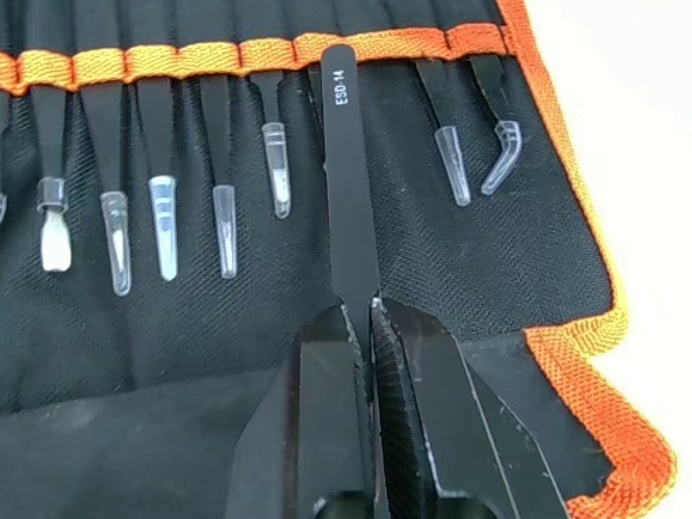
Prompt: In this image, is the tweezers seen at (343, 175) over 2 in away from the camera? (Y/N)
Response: Y.

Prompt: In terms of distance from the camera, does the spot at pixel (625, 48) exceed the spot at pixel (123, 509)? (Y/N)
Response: Y.

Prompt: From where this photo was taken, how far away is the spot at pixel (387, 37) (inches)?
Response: Around 7.1 in.

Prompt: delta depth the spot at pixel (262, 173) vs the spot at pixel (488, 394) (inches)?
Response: Around 3.3 in.

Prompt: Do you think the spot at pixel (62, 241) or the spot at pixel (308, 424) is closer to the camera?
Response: The spot at pixel (308, 424).

